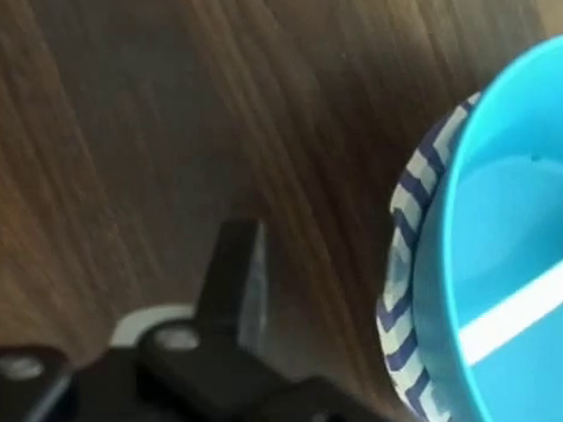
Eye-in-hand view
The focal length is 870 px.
What's the distance between the surface at x=280, y=331 and the surface at x=65, y=405? About 222 mm.
Ranking the surface at x=65, y=405 and the surface at x=153, y=184 by distance from the camera, which comes out farther? The surface at x=153, y=184.
Estimate the distance between the camera and the surface at x=238, y=50. About 306 mm.
Depth estimate for the surface at x=414, y=129, please. About 337 mm.
How much distance separates the camera from the surface at x=362, y=286? About 338 mm.
I want to know how far the surface at x=280, y=331 is from the camera. About 327 mm.
Let me know the depth of the surface at x=365, y=210. About 334 mm.
